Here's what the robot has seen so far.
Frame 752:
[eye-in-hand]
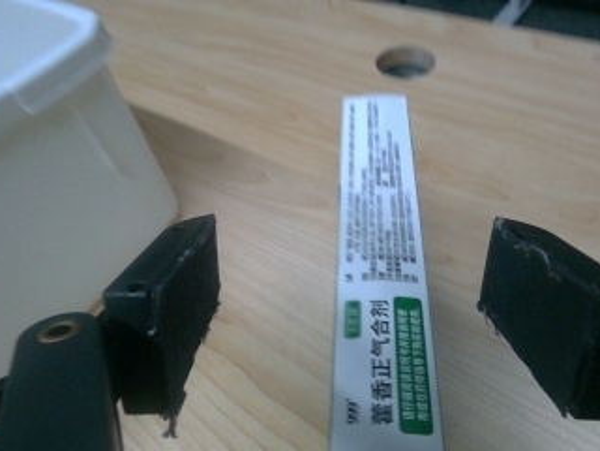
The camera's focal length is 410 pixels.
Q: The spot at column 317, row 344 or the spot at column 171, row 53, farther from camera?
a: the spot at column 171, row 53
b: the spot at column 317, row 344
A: a: the spot at column 171, row 53
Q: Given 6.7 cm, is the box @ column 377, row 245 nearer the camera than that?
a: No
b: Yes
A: a: No
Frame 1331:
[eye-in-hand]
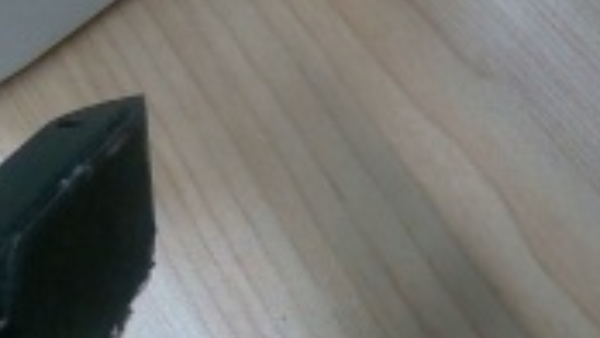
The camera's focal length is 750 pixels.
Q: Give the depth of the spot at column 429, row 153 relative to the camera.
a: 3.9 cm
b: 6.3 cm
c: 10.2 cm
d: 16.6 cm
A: d: 16.6 cm
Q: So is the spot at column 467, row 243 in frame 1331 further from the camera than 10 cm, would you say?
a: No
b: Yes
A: b: Yes
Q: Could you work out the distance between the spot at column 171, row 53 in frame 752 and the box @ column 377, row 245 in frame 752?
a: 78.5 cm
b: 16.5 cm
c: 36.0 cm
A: c: 36.0 cm
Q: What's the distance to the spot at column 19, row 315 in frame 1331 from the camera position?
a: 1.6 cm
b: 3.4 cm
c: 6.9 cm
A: c: 6.9 cm
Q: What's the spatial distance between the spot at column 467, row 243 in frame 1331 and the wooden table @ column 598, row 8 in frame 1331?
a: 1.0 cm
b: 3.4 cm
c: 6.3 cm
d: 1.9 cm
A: c: 6.3 cm
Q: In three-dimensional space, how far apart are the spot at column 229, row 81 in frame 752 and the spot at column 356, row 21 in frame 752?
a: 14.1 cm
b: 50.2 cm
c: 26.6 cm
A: a: 14.1 cm
